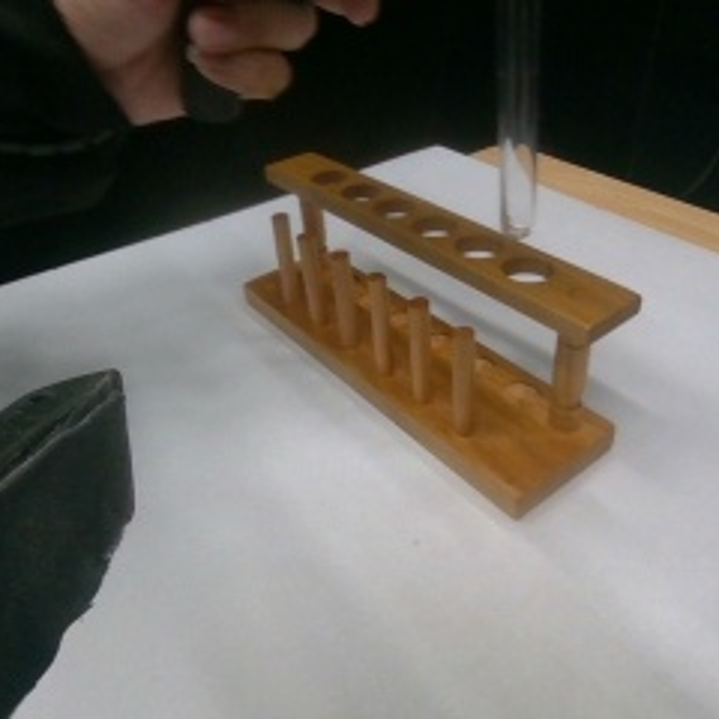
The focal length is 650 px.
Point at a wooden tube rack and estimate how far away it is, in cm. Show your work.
Location: (504, 426)
Edges: (390, 417), (474, 225)
Apparent size = sqrt((474 - 390)**2 + (417 - 225)**2) = 210 px
Actual size ~ 10.3 cm
Depth = focal length * actual size / apparent size = 650 * 10.3 / 210 = 31.9 cm
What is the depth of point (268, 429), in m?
0.338
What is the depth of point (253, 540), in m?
0.281
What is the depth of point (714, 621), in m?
0.238
